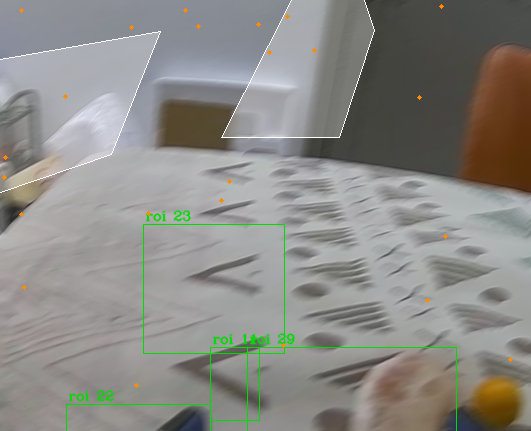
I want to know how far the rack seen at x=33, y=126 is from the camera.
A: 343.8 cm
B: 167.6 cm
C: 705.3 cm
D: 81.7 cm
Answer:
B
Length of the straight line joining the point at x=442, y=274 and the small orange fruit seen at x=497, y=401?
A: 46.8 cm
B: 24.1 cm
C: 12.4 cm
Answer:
C
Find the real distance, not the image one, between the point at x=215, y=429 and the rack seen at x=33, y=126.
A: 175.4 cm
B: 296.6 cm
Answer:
A
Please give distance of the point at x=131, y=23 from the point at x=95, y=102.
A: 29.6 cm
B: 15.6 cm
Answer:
A
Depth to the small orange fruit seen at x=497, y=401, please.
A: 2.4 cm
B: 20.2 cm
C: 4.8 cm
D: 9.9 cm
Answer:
B
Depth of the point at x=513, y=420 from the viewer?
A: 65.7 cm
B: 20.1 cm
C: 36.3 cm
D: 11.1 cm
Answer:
B
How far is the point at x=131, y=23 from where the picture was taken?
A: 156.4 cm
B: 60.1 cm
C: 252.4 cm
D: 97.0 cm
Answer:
A
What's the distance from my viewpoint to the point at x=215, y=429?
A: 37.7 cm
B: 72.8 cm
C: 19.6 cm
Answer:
C
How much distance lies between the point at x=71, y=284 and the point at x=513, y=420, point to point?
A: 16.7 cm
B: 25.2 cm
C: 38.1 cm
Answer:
B
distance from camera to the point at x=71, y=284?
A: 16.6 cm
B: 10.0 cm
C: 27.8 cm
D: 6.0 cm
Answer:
C
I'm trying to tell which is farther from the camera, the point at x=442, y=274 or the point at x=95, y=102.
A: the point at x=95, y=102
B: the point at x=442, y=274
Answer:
A
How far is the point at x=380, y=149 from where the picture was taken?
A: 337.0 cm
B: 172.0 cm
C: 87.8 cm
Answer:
B
